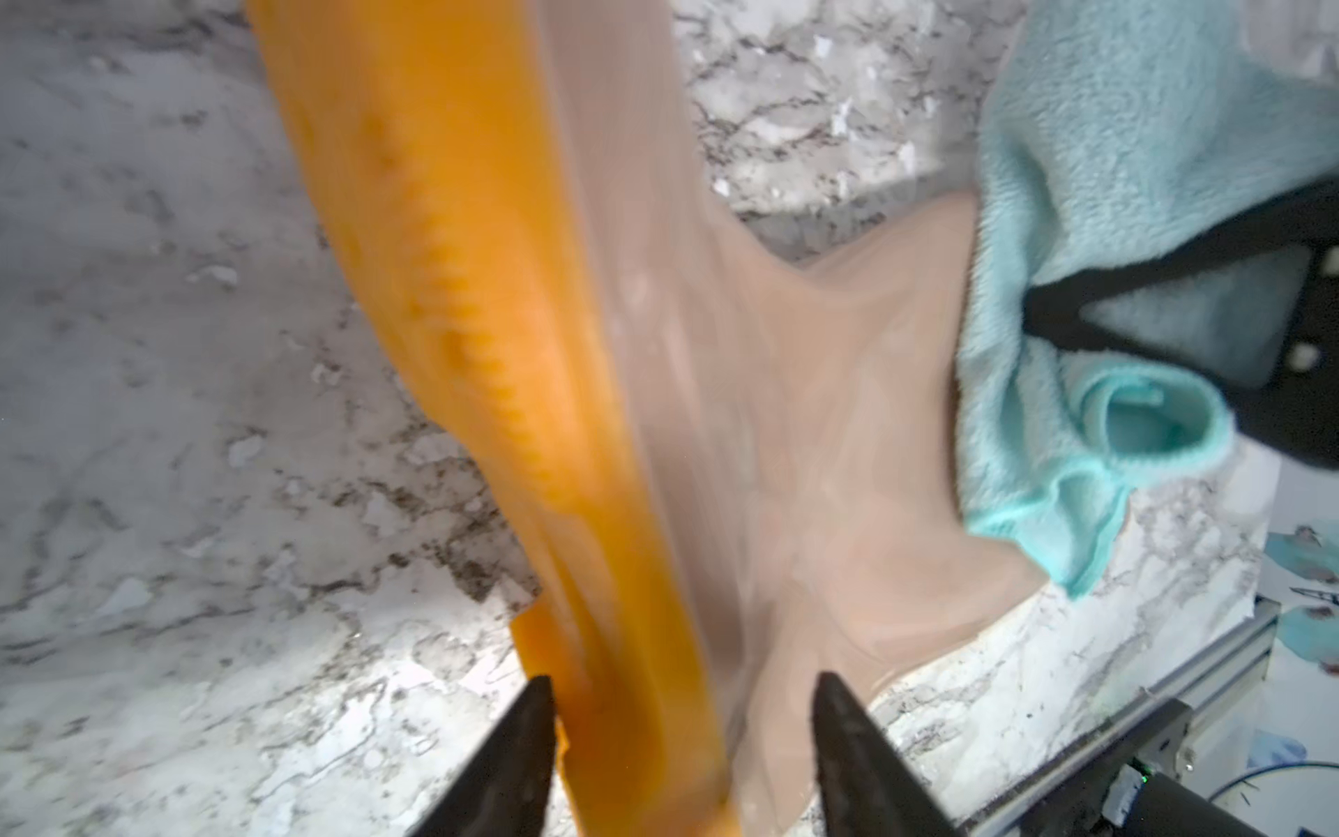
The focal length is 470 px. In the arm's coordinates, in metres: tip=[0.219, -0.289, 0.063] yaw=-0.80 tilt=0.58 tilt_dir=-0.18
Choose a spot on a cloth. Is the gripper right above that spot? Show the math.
Cloth: pixel (1141, 132)
Going straight down, the gripper lands at: (597, 588)
Offset right in the image ≈ 0.140 m
Offset up in the image ≈ 0.120 m
Image right, in the arm's axes = (cos(yaw), sin(yaw)) = (cos(-0.80), sin(-0.80)) = (0.697, -0.717)
Image up, in the arm's axes = (-sin(yaw), cos(yaw)) = (0.717, 0.697)
Move = offset right · image right + offset up · image up = 0.140 · (0.697, -0.717) + 0.120 · (0.717, 0.697) = (0.184, -0.017) m
Target = tip + move = (0.219, -0.289) + (0.184, -0.017) = (0.403, -0.306) m
Length of the move = √(0.184² + (-0.017)²) = 0.185 m
Lined up (within 0.02 m)? 0.185 ≥ 0.02, so no
